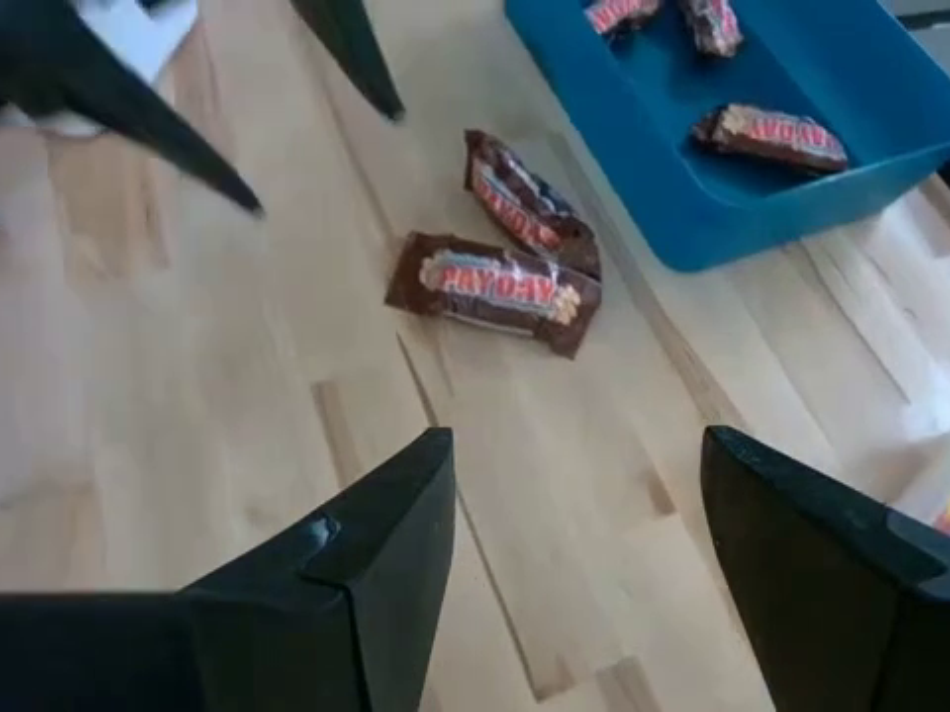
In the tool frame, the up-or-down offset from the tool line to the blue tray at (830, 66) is 8.3 cm up.
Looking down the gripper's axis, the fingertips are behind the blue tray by 35.9 cm.
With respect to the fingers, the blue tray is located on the right.
